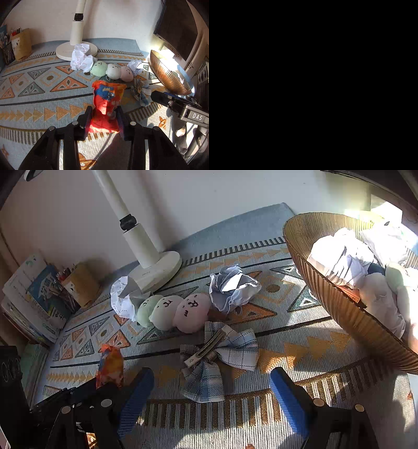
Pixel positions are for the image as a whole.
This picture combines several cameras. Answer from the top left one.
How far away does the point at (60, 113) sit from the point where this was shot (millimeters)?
125 millimeters
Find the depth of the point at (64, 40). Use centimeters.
29.6 centimeters
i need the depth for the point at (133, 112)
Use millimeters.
159 millimeters
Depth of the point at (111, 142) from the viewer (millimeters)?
112 millimeters
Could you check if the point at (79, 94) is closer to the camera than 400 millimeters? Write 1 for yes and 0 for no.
1
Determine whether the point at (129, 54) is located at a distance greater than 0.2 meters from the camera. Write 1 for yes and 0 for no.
1
